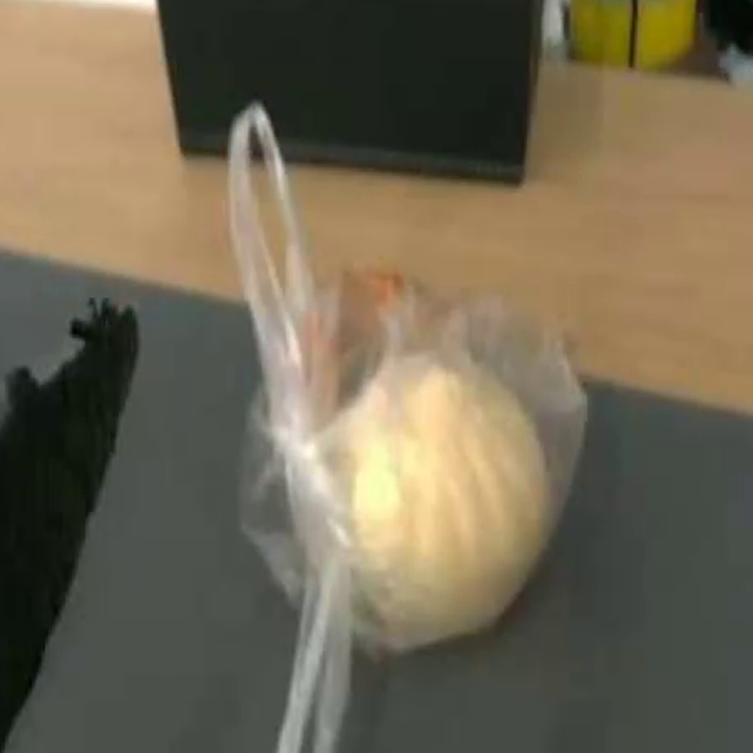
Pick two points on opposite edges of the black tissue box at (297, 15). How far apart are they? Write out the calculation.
Real size ≈ 20.3 cm
Edges: (159, 7), (540, 30)
Size in the image = √((540 - 159)² + (30 - 7)²) = 382 px
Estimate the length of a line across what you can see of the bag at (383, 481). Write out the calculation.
Real size ≈ 12.7 cm
Edges: (242, 487), (572, 473)
Size in the image = √((572 - 242)² + (487 - 473)²) = 330 px
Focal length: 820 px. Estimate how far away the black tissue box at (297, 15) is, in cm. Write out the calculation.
Depth = focal length · real size / size in the image = 820 · 20.3 / 382 = 43.6 cm
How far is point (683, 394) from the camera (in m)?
0.343
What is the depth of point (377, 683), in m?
0.268
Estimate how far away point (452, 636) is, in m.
0.266
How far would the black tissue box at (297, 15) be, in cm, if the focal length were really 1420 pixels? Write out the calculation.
Depth = focal length · real size / size in the image = 1420 · 20.3 / 382 = 75.5 cm
